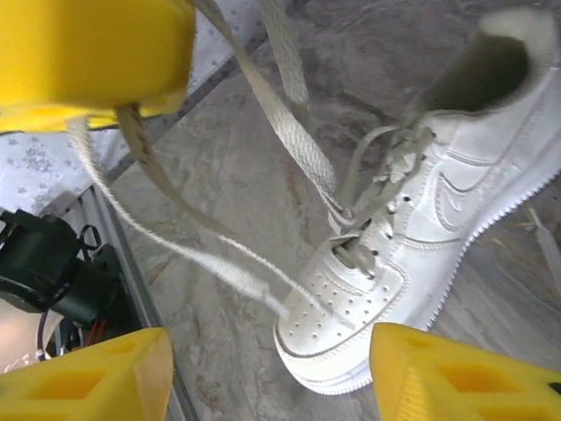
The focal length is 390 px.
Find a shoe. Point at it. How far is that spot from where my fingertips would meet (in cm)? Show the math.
Where the fingertips would meet: pixel (271, 344), depth ≈ 9.3 cm
Shoe: pixel (487, 137), depth ≈ 22.3 cm
Ahead = object depth − fingertip depth = 22.3 − 9.3 = 13.0 cm
Right of the fingertips ≈ 12.7 cm
Down from the fingertips ≈ -7.1 cm
Total distance = √(ahead² + right² + down²) = √(13.0² + 12.7² + (-7.1)²) = 19.5 cm
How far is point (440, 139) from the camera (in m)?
0.224
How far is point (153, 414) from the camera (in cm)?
8.1
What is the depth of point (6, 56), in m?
0.063
